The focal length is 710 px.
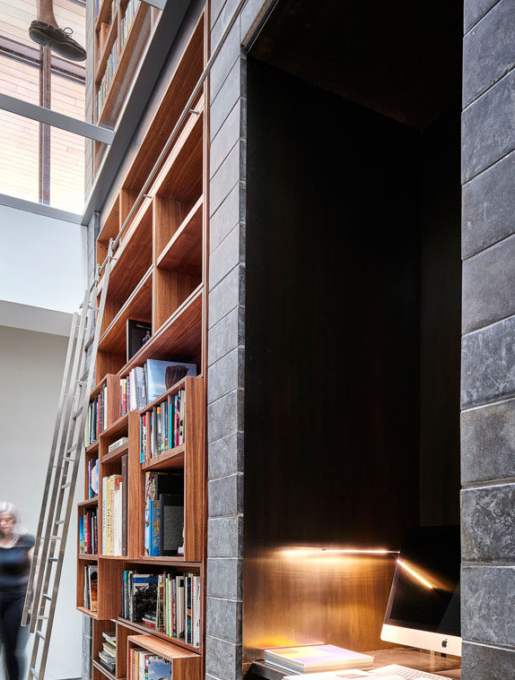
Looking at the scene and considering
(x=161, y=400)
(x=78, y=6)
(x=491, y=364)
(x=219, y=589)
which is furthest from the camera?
(x=78, y=6)

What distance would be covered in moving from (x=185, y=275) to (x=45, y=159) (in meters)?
1.98

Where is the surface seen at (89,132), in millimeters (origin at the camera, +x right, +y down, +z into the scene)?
(-917, -1134, 3933)

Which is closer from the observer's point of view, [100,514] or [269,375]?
[269,375]

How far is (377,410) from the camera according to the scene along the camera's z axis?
2.13 meters

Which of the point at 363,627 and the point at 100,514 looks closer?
the point at 363,627

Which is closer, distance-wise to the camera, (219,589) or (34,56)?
(219,589)

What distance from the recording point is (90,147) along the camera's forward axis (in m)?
4.26

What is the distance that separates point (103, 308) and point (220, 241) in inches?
71.4

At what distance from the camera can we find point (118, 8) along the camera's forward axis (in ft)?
11.3

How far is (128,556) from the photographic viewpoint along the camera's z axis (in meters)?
3.00

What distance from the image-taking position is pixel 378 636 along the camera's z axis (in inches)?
80.7

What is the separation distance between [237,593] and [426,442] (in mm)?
735

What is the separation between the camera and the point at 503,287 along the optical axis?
998mm

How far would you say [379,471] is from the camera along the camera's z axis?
6.89 feet

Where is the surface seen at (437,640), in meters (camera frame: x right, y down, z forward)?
(0.42, 0.71, 1.63)

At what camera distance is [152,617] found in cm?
300

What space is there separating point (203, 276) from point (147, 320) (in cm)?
155

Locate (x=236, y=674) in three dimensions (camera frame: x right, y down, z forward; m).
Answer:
(-0.06, 0.88, 1.83)

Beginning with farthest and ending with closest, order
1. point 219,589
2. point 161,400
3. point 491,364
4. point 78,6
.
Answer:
point 78,6
point 161,400
point 219,589
point 491,364

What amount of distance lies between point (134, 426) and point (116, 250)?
1179 millimetres

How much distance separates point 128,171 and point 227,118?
5.38 ft

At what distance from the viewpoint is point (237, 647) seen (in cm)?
185
